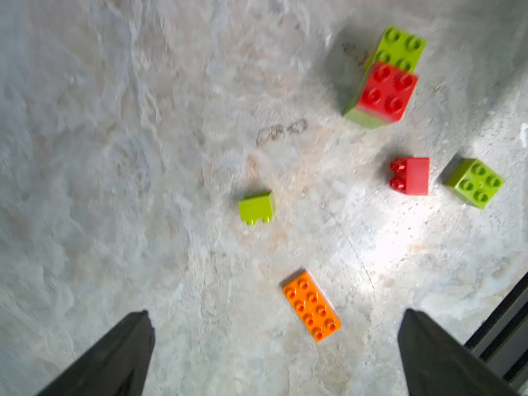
Is the orange brick near (x=314, y=311) sitting left or right of the fingertips? Tell me briefly.
Should be right.

From where the fingers are now, what move reaches the small red studded plastic brick near (x=388, y=90)? Give all three directions. Answer in a sentence.
It needs 3.2 inches to the right, 2.0 inches up and 5.2 inches forward.

Is the small lime brick near (x=475, y=182) found on the right side of the jaws from the camera's view?
Yes.

Forward gap along the tool axis between gripper tips and the small lime brick near (x=475, y=182)? Tell me briefly.
About 5.9 inches along the axis.

What is the forward (approach-axis) distance from the jaw tips to the orange brick near (x=314, y=311)? Tell me briefly.
Still 4.9 inches.

